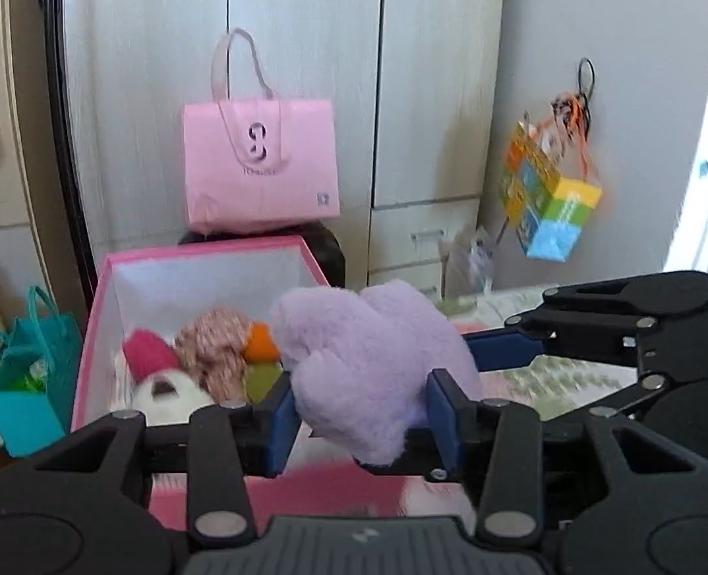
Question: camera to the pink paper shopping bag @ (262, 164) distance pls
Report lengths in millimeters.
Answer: 963 mm

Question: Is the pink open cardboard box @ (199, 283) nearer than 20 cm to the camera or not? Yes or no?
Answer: no

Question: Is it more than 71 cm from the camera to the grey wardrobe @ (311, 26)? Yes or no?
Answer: yes

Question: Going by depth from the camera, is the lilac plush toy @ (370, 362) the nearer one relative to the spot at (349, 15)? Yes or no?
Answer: yes

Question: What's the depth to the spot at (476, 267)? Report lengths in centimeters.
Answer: 134.2 cm

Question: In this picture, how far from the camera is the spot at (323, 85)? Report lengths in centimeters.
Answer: 104.4 cm

